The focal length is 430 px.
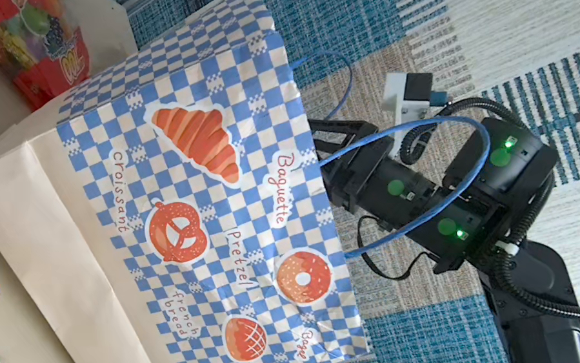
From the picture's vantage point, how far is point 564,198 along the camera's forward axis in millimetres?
758

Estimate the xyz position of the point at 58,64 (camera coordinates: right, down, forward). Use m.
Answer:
(-0.269, -0.130, 0.477)

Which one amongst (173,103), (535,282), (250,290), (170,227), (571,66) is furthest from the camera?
(571,66)

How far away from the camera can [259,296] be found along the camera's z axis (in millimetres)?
359

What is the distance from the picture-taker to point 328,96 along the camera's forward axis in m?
0.82

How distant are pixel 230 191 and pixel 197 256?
60 millimetres

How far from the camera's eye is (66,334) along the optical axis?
1.228ft

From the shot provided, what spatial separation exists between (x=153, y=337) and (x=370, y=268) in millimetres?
498

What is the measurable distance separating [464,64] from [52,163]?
65.7 centimetres

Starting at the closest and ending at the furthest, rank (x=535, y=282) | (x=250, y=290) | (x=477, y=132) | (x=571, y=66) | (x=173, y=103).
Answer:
(x=173, y=103)
(x=250, y=290)
(x=535, y=282)
(x=477, y=132)
(x=571, y=66)

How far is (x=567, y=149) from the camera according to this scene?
75.9cm

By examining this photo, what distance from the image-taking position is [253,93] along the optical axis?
30.7 cm

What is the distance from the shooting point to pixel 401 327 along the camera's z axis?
0.80m

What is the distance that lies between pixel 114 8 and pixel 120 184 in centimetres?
59.9

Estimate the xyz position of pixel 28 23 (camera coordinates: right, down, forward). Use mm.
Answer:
(-292, -168, 454)

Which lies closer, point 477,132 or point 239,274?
point 239,274

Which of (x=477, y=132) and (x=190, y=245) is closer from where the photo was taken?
(x=190, y=245)

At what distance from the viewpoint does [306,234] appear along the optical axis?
34.2cm

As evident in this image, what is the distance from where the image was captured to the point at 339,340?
37.9 centimetres

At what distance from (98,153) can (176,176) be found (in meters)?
0.06

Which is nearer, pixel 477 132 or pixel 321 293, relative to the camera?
pixel 321 293

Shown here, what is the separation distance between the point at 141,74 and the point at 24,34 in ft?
0.76

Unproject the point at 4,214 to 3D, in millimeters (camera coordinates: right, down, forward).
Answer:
(-238, 23, 317)
